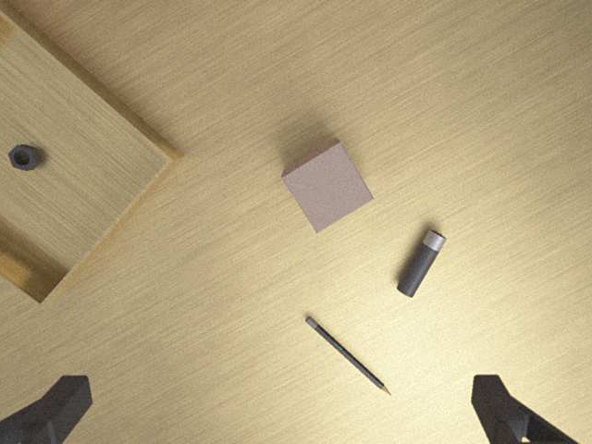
How far ahead, along the approach direction, is the battery from the gripper fingers (metres)? Round it. Digits only.
0.29
Is the pencil less than 0.9 metres from the gripper's fingertips? True or false?
true
What left-right shift would put the TCP in line with the nut (metres)? Round it. Digits only. Count right as positive.
-0.25
Range to the block (metres)? Round it. Digits only.
0.35
Is 0.3 metres more than the distance from the fingertips to the tray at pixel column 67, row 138? True or false?
false
